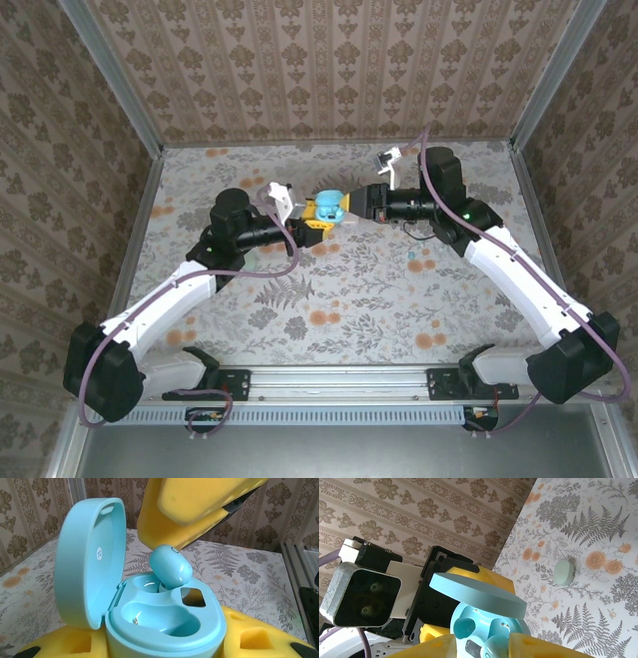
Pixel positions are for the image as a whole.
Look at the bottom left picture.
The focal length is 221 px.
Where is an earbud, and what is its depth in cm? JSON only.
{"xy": [171, 566], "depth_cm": 9.0}
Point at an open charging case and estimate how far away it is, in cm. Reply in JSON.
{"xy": [166, 635], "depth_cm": 6.2}
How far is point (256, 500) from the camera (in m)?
0.664
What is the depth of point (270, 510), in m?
0.665
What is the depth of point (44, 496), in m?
0.700
